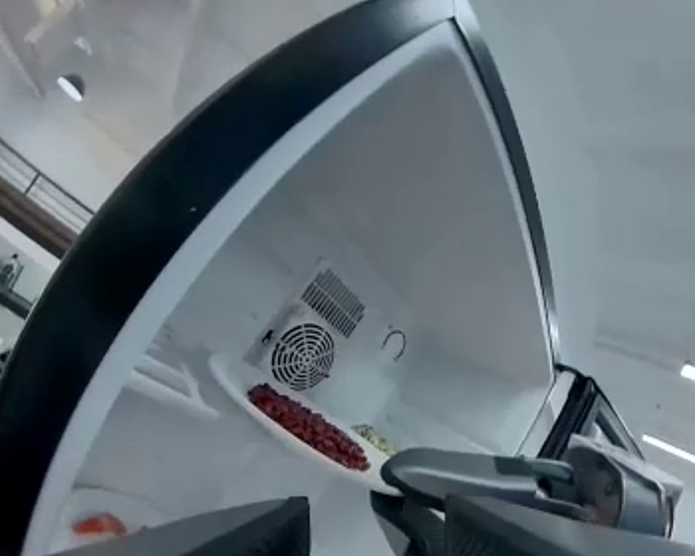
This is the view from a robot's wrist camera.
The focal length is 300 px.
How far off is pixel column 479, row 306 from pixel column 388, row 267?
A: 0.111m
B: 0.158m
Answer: A
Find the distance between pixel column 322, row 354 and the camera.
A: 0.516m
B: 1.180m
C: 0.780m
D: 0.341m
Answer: D
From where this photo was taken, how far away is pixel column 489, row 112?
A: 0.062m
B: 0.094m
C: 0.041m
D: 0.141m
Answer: D
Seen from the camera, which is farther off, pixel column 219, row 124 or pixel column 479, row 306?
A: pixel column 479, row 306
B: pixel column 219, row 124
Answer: A
